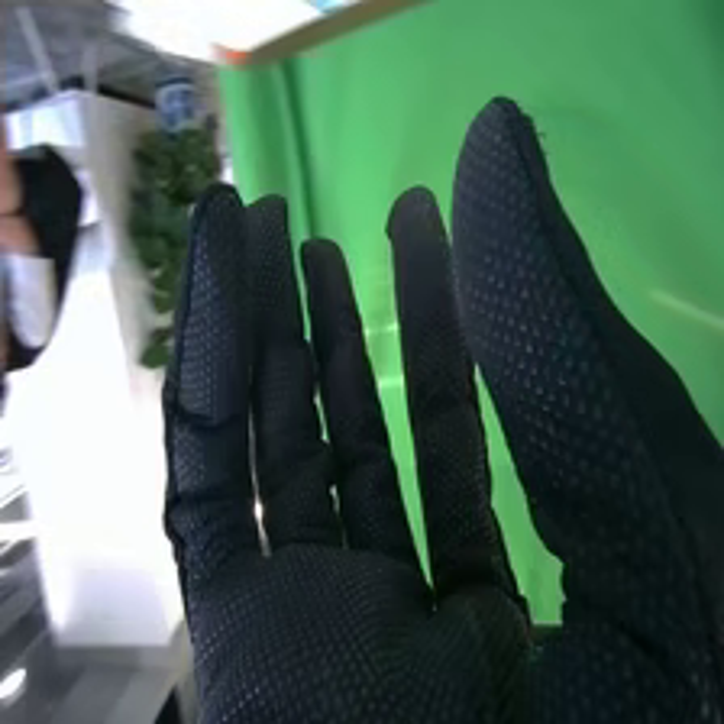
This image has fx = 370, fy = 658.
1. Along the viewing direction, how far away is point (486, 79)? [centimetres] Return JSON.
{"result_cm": 110.2}
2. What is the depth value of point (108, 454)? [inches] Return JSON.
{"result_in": 108.5}
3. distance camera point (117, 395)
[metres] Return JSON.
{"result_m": 2.690}
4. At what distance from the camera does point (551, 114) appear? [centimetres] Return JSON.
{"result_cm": 106.4}
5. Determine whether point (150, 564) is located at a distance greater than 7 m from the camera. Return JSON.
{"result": false}
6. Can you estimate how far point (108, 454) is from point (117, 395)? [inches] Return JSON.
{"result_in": 11.3}
